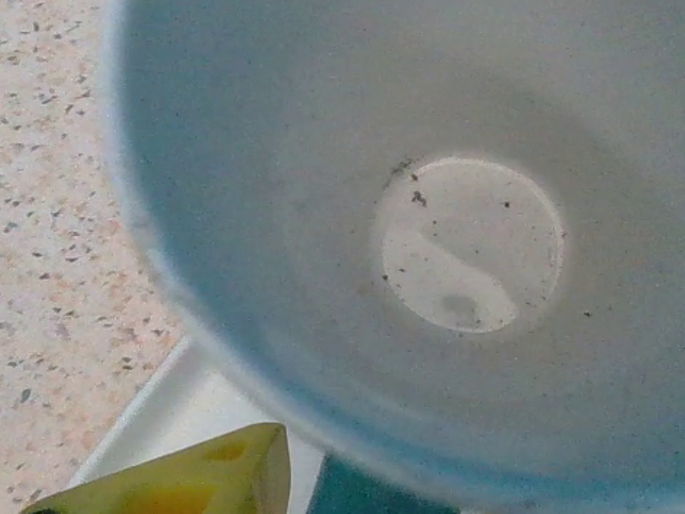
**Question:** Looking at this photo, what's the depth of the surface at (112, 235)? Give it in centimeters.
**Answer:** That's 16.2 centimeters.

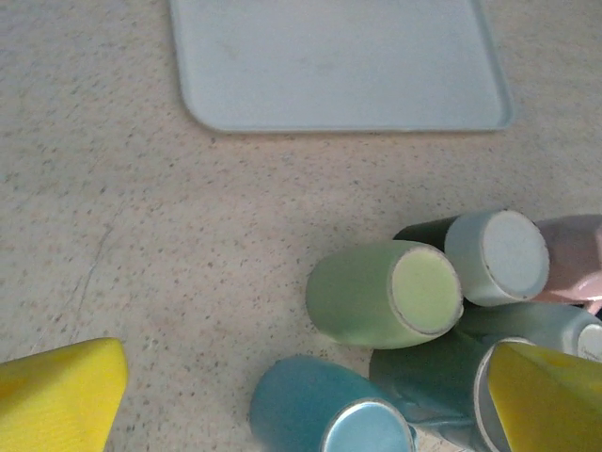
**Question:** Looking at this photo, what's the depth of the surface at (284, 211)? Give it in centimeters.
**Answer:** That's 31.7 centimeters.

